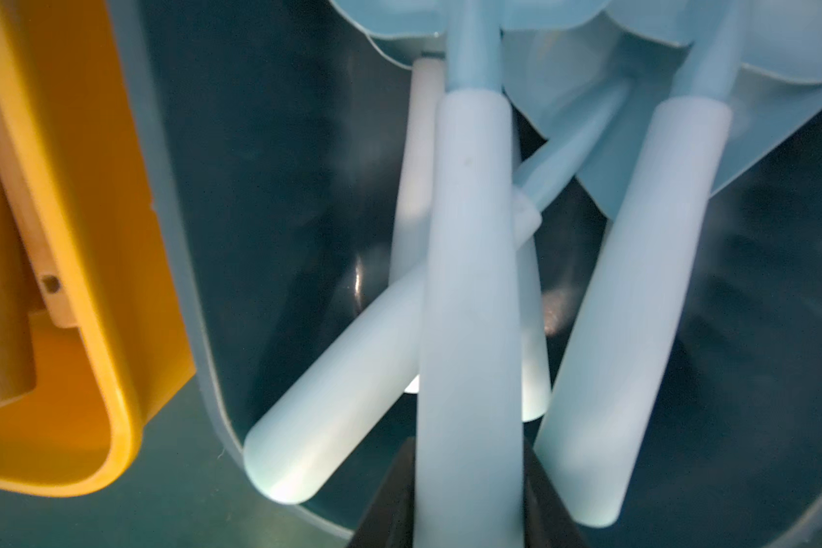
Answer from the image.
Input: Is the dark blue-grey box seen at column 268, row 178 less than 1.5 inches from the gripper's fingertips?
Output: No.
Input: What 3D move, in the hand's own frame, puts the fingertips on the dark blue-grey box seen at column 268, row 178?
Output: Left 2.2 inches, then up 2.8 inches, then forward 1.1 inches.
